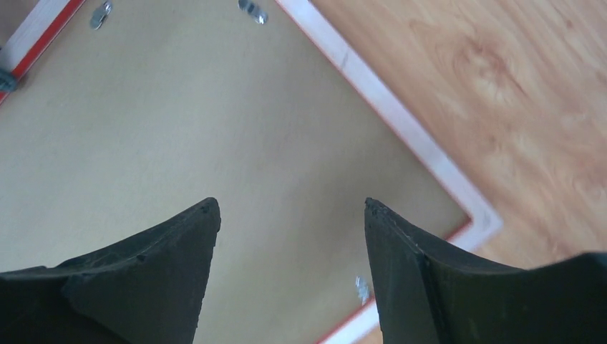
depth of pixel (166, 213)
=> 240 millimeters
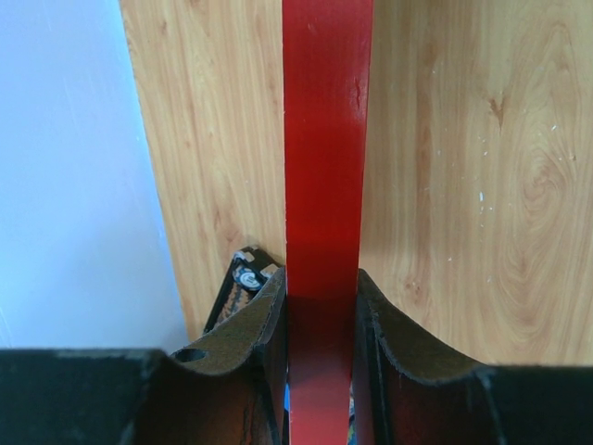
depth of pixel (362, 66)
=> 90 millimeters
